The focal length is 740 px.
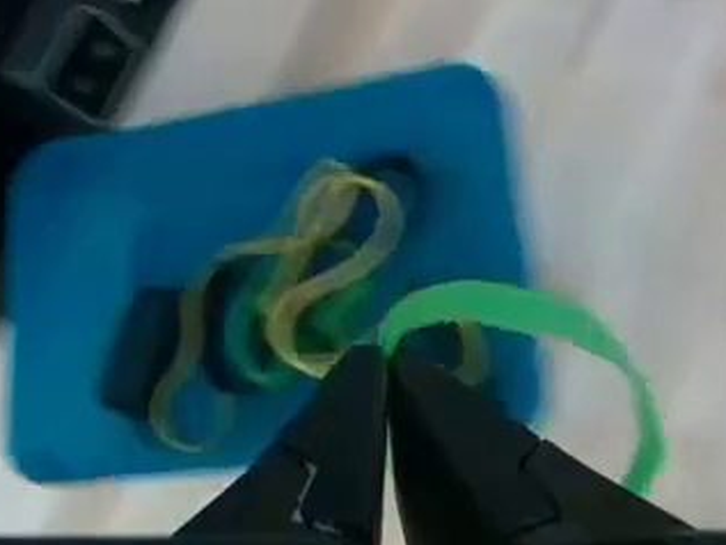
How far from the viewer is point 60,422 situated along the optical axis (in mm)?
278

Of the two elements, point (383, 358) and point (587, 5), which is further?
point (587, 5)

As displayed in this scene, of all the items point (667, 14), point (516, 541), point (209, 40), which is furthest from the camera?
point (209, 40)

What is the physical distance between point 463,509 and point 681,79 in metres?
0.27

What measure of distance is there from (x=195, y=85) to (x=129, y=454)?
17.1 cm

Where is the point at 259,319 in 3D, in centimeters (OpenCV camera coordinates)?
(-4.1, 1.8, 29.2)

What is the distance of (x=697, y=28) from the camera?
299 mm

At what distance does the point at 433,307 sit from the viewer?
0.13 meters

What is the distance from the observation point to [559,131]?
303 millimetres

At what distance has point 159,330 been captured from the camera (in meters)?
0.31

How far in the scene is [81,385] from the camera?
1.012 ft

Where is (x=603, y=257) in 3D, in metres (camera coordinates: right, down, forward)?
(0.091, -0.006, 0.289)

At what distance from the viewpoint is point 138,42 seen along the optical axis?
340 millimetres

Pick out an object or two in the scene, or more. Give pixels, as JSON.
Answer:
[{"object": "green rubber band", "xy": [530, 342]}]

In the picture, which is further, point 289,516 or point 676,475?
point 676,475

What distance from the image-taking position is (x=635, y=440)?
27.1cm

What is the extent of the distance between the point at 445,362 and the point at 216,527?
0.23m

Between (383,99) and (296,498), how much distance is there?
219 millimetres
